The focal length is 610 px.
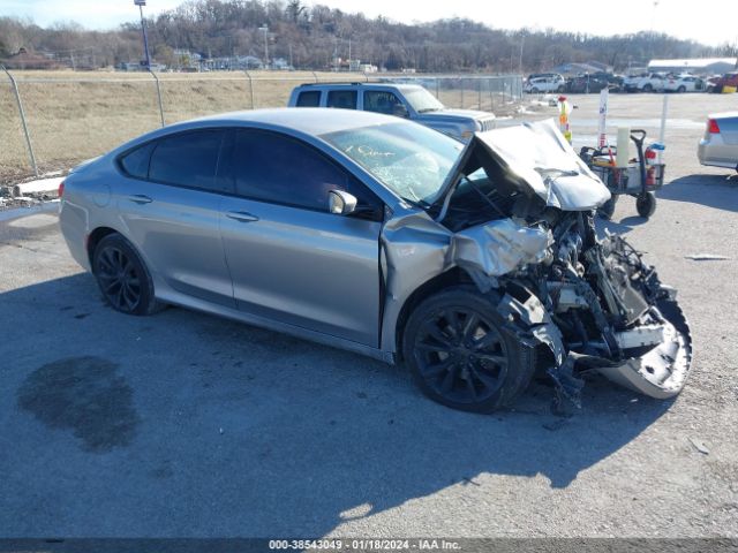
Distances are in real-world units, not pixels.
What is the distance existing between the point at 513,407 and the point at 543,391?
11.7 inches

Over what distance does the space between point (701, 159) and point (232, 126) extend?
9690 mm

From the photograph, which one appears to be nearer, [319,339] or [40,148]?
[319,339]

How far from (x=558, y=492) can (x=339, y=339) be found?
167 cm

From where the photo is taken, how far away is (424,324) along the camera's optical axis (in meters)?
3.64

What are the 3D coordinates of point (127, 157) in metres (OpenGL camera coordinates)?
(-2.01, 1.00, -5.10)

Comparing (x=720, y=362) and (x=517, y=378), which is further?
(x=720, y=362)

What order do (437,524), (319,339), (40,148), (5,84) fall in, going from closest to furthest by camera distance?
(437,524) → (319,339) → (40,148) → (5,84)

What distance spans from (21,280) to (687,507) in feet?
19.9

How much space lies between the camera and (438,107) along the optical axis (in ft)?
42.1

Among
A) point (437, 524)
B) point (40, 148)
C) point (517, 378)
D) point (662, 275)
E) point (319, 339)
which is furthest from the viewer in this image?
point (40, 148)

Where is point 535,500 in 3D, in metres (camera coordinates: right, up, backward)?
(0.80, -1.08, -2.94)

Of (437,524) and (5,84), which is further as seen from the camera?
(5,84)

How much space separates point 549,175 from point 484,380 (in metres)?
1.36

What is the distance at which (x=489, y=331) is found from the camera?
11.4ft

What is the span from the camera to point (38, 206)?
9.45 metres

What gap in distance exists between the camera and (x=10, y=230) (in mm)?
8039

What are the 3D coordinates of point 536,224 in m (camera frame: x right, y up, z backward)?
(0.99, 0.31, -3.60)

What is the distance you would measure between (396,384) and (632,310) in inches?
61.2

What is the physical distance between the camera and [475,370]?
3.60m

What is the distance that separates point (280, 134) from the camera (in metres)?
4.22

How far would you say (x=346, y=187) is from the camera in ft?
12.7

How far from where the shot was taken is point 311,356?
4422mm
